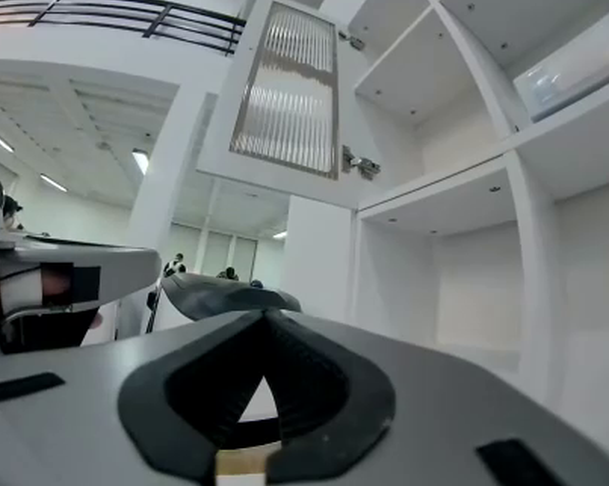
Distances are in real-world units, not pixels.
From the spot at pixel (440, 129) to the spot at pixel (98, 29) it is 268.8 centimetres.
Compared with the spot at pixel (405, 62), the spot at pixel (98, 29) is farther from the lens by 54.8 centimetres.
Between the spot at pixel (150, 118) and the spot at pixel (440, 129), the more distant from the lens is the spot at pixel (150, 118).
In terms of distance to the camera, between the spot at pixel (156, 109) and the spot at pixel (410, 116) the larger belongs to the spot at pixel (156, 109).
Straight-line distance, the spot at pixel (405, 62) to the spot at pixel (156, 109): 248.5 centimetres.
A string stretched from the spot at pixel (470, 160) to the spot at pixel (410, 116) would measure 42.8 centimetres.
